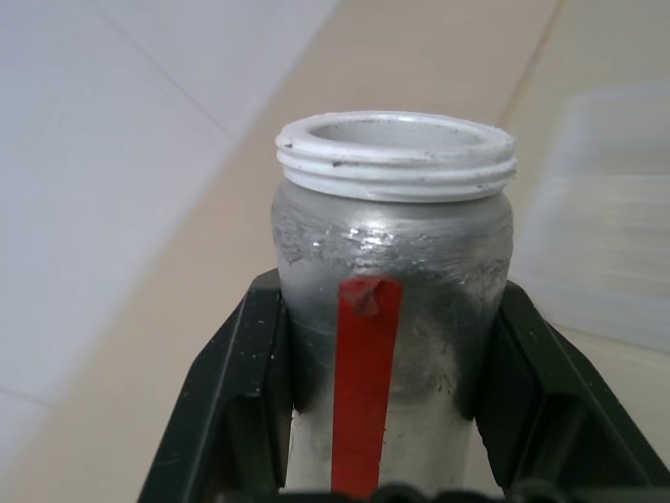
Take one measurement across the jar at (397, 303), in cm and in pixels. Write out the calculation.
True size ~ 3.6 cm
Endpoints: (284, 299), (498, 308)
Size in the image = sqrt((498 - 284)**2 + (308 - 299)**2) = 214 px
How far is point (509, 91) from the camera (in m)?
0.295
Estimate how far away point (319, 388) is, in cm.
7.2
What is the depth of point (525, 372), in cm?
6.3
